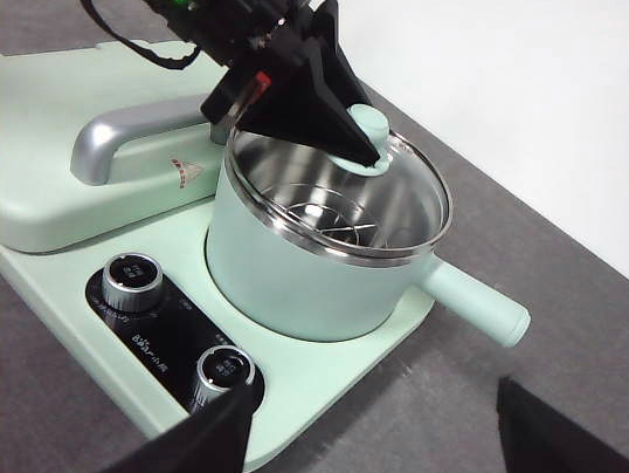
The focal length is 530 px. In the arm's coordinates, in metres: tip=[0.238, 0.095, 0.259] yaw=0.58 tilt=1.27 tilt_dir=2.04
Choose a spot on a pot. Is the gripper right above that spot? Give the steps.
Pot: pixel (319, 244)
Spot straight below the gripper: below the image
Offset right in the image ≈ -0.004 m
Offset up in the image ≈ 0.165 m
Image right, in the arm's axes = (cos(yaw), sin(yaw)) = (cos(0.58), sin(0.58)) = (0.836, 0.548)
Image up, in the arm's axes = (-sin(yaw), cos(yaw)) = (-0.548, 0.836)
Move = offset right × image right + offset up × image up = -0.004 × (0.836, 0.548) + 0.165 × (-0.548, 0.836) = (-0.094, 0.136) m
Target = tip + move = (0.238, 0.095) + (-0.094, 0.136) = (0.144, 0.231) m
Length of the move = √((-0.094)² + 0.136²) = 0.165 m
Lined up (within 0.02 m)? 0.165 ≥ 0.02, so no
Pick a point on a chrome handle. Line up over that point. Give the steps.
Chrome handle: pixel (109, 131)
Spot straight below the gripper: below the image
Offset right in the image ≈ -0.140 m
Offset up in the image ≈ 0.227 m
Image right, in the arm's axes = (cos(yaw), sin(yaw)) = (cos(0.58), sin(0.58)) = (0.836, 0.548)
Image up, in the arm's axes = (-sin(yaw), cos(yaw)) = (-0.548, 0.836)
Move = offset right × image right + offset up × image up = -0.140 × (0.836, 0.548) + 0.227 × (-0.548, 0.836) = (-0.241, 0.113) m
Target = tip + move = (0.238, 0.095) + (-0.241, 0.113) = (-0.003, 0.208) m
Length of the move = √((-0.241)² + 0.113²) = 0.266 m
Already lined up (within 0.02 m)? 0.266 ≥ 0.02, so no
